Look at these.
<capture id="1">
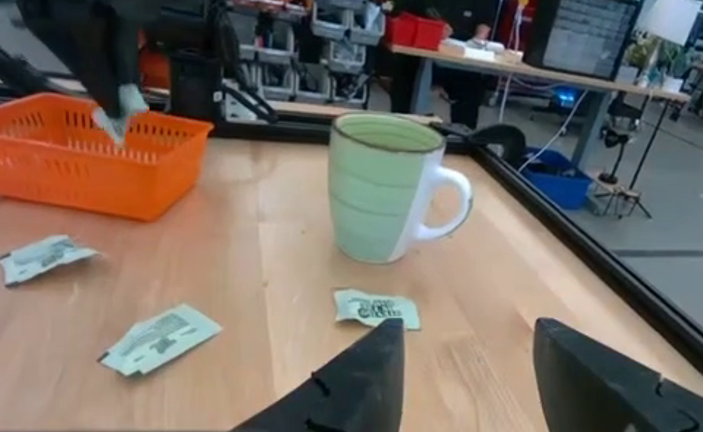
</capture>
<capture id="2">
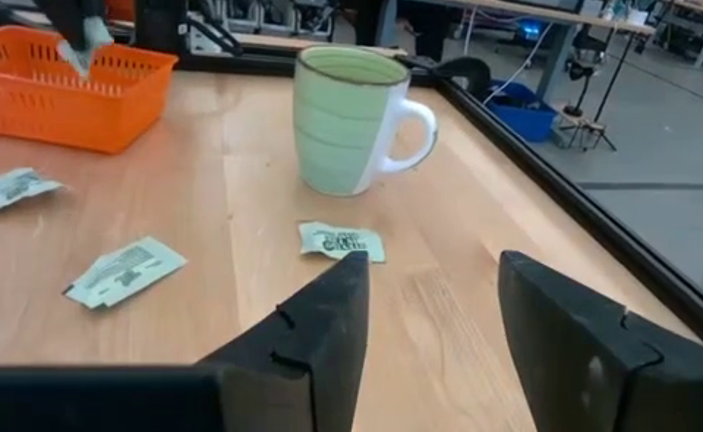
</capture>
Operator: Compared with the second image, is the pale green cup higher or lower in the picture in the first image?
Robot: Lower.
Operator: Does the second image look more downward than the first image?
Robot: Yes.
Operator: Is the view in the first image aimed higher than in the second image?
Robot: Yes.
